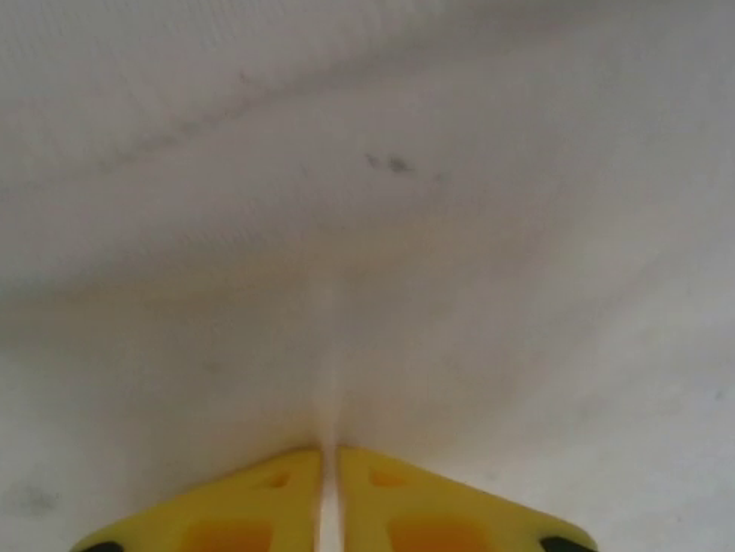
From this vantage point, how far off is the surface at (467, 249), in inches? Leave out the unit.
3.5

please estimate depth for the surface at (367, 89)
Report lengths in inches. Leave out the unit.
2.9

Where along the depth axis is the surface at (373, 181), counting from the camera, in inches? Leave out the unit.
3.1

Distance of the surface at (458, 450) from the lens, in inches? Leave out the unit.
4.1

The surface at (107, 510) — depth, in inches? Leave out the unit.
3.4

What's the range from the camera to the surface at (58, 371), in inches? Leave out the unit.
3.0

